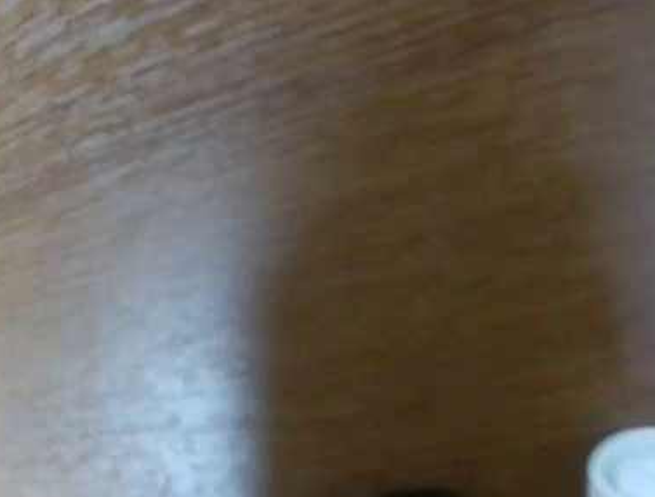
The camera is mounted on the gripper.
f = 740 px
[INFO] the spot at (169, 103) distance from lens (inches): 3.1
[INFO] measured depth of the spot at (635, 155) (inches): 2.8
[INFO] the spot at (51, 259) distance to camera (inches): 3.5
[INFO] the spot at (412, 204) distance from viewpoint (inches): 3.0
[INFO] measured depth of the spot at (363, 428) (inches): 3.5
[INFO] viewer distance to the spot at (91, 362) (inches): 3.7
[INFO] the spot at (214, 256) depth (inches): 3.3
